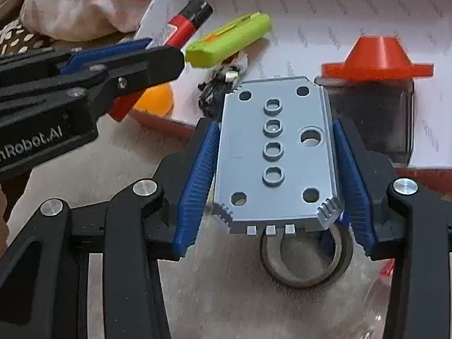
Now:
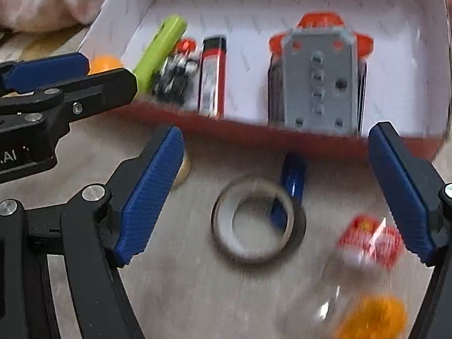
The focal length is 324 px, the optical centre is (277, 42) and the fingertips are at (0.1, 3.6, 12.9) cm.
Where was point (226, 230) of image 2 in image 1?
[274, 254]
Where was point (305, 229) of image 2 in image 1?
[352, 255]
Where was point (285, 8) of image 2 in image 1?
[332, 18]
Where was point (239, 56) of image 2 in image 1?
[286, 69]
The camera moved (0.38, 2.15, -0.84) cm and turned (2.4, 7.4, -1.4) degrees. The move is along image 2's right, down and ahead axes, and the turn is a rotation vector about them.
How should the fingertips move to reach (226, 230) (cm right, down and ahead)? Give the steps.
Match in image 1: (274, 254)
Lens distortion: too large to triangulate
Depth ≈ 15.3 cm
Right of the camera ≈ -2.7 cm
Down from the camera ≈ 10.2 cm
Offset = (right, down, depth) - fingertips = (-2.7, 10.2, 15.3) - (0.1, 3.6, 12.9) = (-2.8, 6.6, 2.4) cm
If I closed now, would that point be between the fingertips? no
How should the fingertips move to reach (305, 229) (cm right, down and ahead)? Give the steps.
Match in image 1: (352, 255)
Lens distortion: too large to triangulate
Depth ≈ 14.9 cm
Right of the camera ≈ 1.5 cm
Down from the camera ≈ 9.8 cm
Offset = (right, down, depth) - fingertips = (1.5, 9.8, 14.9) - (0.1, 3.6, 12.9) = (1.4, 6.2, 2.0) cm
If I closed now, would that point be between the fingertips? no
